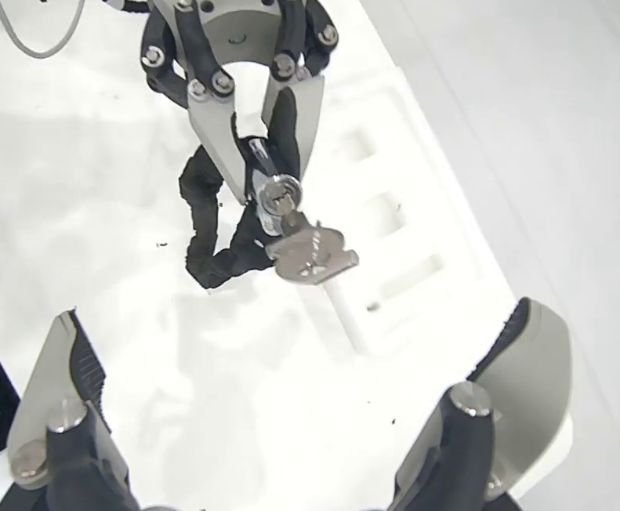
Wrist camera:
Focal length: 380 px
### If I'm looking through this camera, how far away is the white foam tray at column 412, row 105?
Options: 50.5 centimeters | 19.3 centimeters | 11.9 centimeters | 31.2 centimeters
50.5 centimeters

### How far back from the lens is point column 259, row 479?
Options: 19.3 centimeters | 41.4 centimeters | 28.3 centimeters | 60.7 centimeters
41.4 centimeters

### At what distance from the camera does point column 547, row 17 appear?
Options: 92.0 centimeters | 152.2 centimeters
152.2 centimeters

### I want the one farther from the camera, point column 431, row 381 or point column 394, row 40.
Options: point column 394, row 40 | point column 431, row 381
point column 394, row 40

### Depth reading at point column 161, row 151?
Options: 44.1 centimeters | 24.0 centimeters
44.1 centimeters

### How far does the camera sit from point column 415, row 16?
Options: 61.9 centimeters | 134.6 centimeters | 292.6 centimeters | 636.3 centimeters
134.6 centimeters

